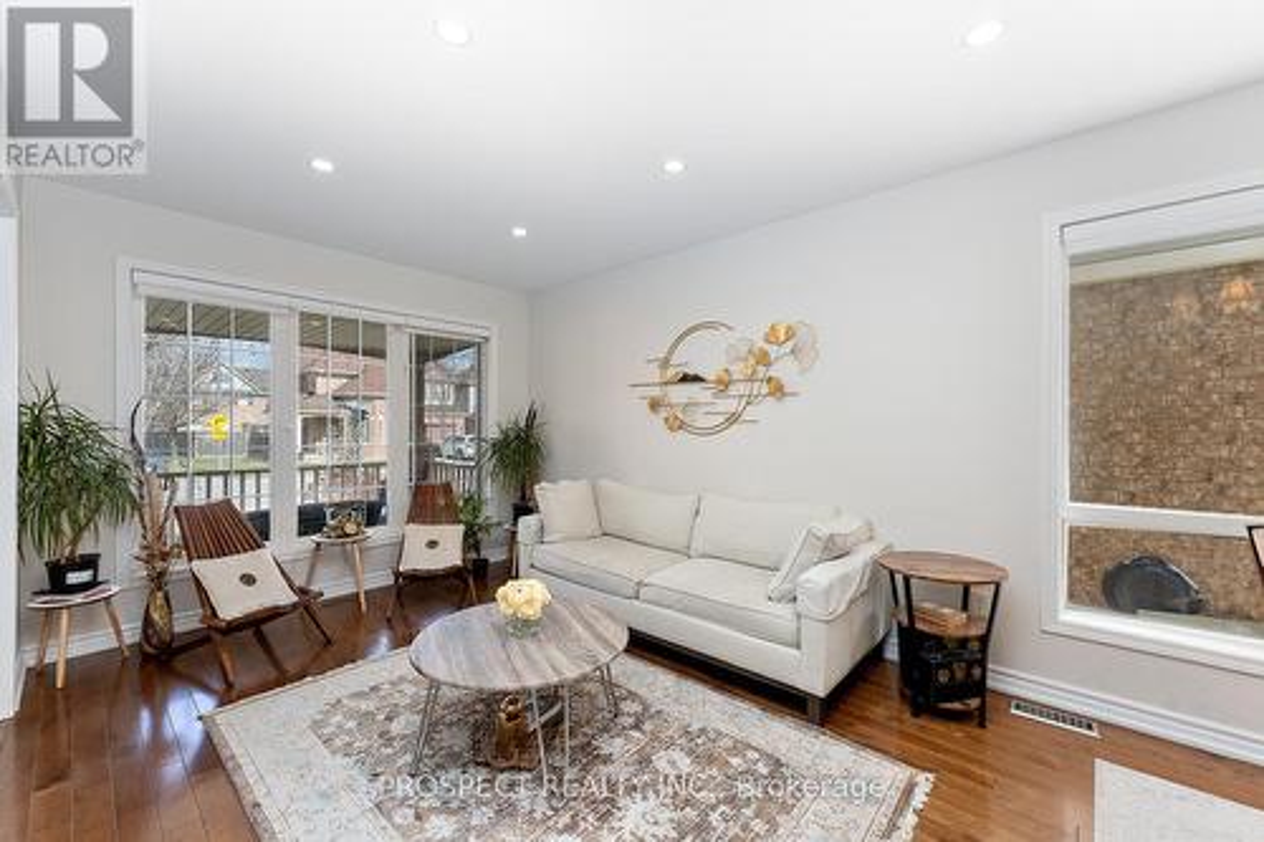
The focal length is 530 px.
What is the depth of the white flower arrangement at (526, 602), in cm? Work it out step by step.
Endpoints: (494, 602), (551, 602)
Physical span ~ 24.0 cm
Apparent span = 551 - 494 = 57 px
Distance from the camera = focal length * physical span / apparent span = 530 * 24.0 / 57 = 223.2 cm
